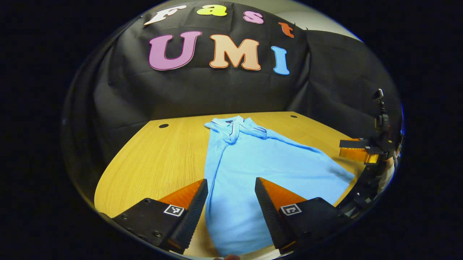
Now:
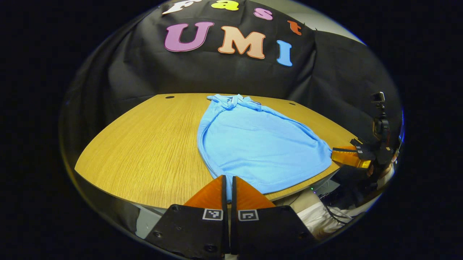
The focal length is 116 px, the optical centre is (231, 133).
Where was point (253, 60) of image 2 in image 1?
[248, 72]
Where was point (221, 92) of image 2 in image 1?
[218, 114]
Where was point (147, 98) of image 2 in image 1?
[140, 126]
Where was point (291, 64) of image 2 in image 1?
[288, 72]
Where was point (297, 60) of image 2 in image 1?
[293, 66]
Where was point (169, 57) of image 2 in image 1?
[155, 77]
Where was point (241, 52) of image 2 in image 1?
[235, 64]
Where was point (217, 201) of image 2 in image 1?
on the gripper
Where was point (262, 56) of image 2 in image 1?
[258, 67]
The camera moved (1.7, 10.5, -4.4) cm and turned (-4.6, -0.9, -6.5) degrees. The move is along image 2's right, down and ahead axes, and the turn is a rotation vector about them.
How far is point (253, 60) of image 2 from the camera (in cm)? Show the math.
Match in image 1: (248, 72)
Lens distortion: too large to triangulate
Depth ≈ 62.6 cm
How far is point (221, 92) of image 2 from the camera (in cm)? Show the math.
Match in image 1: (218, 114)
Lens distortion: too large to triangulate
Depth ≈ 74.1 cm
